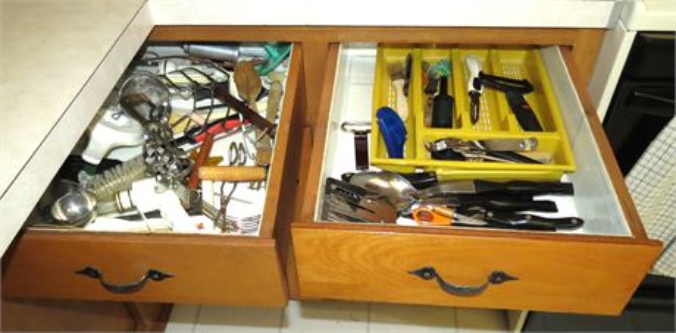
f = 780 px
In this image, the depth of the kitchen utensil at (x=453, y=188) is roughly 1.098 metres.
The distance from the camera to the orange handled tool at (x=232, y=173) is 1.085 metres.
From the look of it, the yellow plastic utensil tray at (x=462, y=122) is 1.158 metres from the camera.
The image puts the spot at pixel (x=112, y=245) at a depth of 1.006 metres.
The range from the camera to the spot at pixel (x=218, y=267) is 1.020 metres.
The actual distance between the kitchen utensil at (x=453, y=188) and the yellow plastic utensil tray at (x=462, y=122) is close to 0.115 metres.
Looking through the camera, the spot at pixel (x=628, y=37) is about 1.093 metres away.
